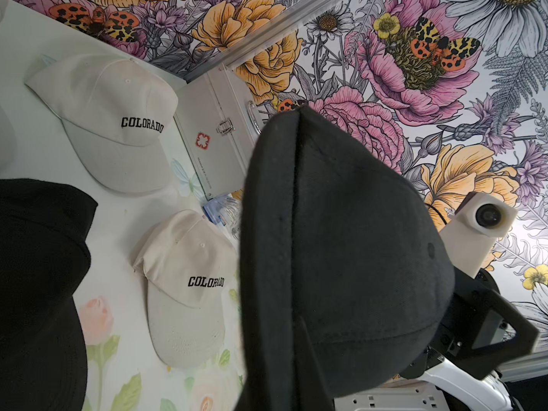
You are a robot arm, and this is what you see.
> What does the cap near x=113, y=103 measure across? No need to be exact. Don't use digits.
eighteen centimetres
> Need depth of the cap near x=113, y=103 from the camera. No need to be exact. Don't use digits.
forty centimetres
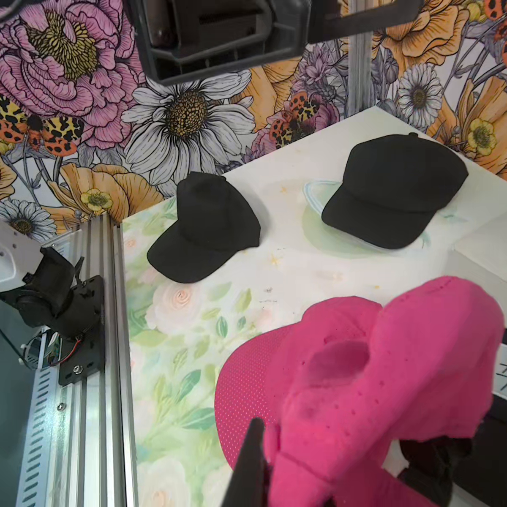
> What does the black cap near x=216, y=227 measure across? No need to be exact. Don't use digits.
fifteen centimetres
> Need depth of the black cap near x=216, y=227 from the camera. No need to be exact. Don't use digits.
fifty-one centimetres
